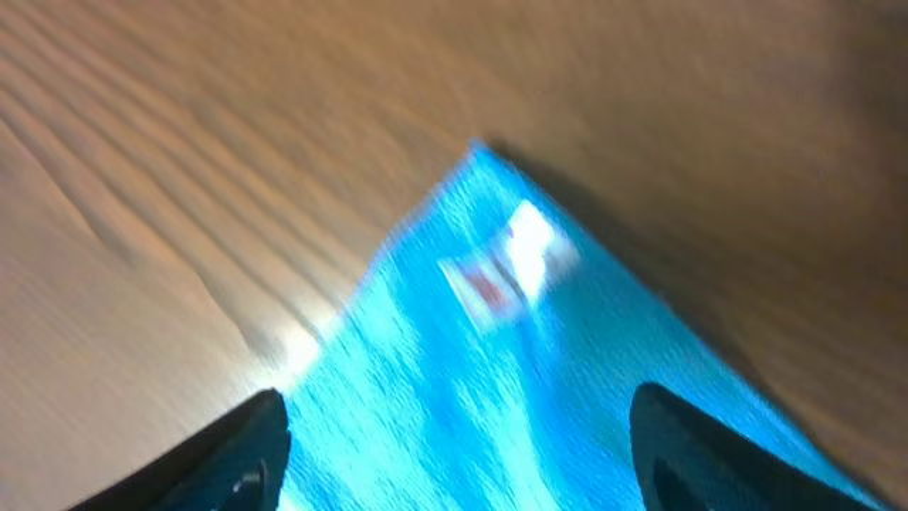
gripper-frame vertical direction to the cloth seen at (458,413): down
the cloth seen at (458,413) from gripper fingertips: 6cm
